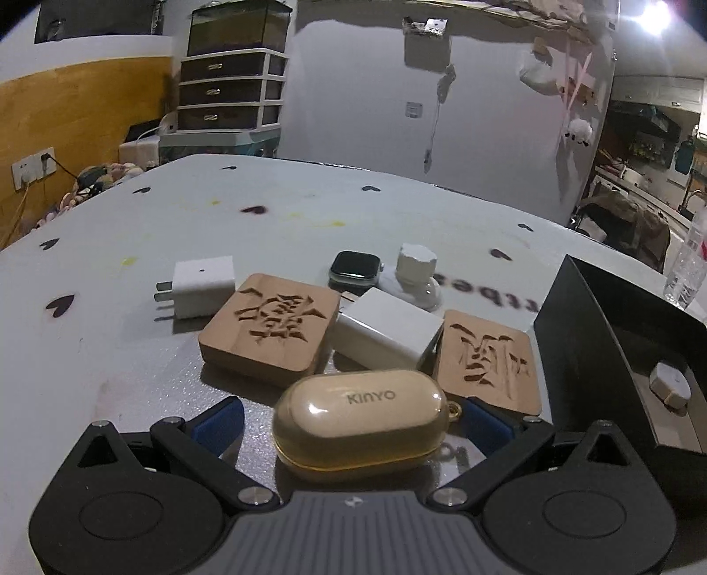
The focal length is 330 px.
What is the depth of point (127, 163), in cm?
83.6
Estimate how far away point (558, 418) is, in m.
0.162
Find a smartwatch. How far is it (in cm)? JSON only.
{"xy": [356, 268], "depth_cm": 25.2}
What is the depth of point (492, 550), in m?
0.044
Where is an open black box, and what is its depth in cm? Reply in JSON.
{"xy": [570, 336], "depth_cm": 17.7}
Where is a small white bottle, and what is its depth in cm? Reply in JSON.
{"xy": [418, 274], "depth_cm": 23.5}
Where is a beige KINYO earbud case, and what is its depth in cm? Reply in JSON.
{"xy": [360, 420], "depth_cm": 11.7}
